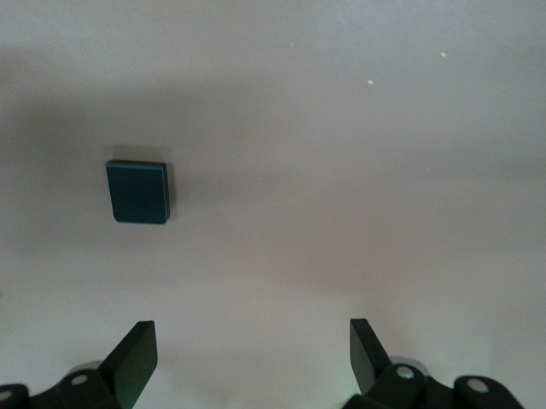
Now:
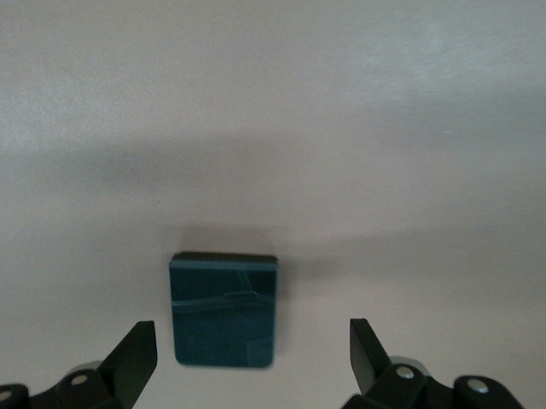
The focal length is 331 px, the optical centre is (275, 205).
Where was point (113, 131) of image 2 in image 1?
[72, 92]
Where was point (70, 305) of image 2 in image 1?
[56, 189]
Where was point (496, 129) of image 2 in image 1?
[275, 97]
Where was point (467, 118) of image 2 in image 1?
[259, 91]
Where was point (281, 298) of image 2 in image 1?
[171, 187]
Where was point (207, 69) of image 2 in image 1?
[119, 60]
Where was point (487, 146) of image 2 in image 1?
[271, 106]
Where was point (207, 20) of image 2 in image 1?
[116, 34]
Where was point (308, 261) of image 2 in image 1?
[183, 166]
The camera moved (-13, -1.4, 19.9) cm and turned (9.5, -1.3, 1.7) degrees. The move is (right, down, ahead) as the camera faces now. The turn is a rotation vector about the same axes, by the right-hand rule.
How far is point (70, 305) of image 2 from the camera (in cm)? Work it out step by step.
Match in image 1: (56, 189)
Lens distortion: small
Corrected for the turn = (56, 189) rotated by (-9.5, 1.3, -1.7) degrees = (66, 250)
Parallax in y = 250 - 305 = -55 px
Pixels from centre = 250 - 205 = 45 px
Depth = (focal length * move down - pixels from centre * move ahead) / parallax = (331 * (-1.4) - 45 * 19.9) / (-55) = (-463.4 - 895.5) / (-55) = -1358.9 / (-55) = 24.7 cm
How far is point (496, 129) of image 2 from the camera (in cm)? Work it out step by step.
Match in image 1: (275, 97)
Lens distortion: small
Corrected for the turn = (275, 97) rotated by (-9.5, 1.3, -1.7) degrees = (280, 155)
Parallax in x = 280 - 496 = -216 px
Pixels from centre = 280 - 275 = 5 px
Depth = (focal length * move right - pixels from centre * move ahead) / parallax = (331 * (-13) - 5 * 19.9) / (-216) = (-4303 - 99.5) / (-216) = -4402.5 / (-216) = 20.4 cm
